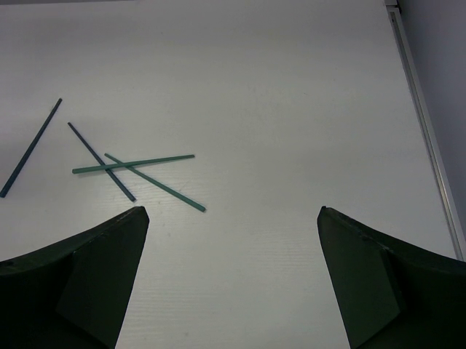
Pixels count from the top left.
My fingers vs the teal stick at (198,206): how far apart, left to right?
Left by 4.8 centimetres
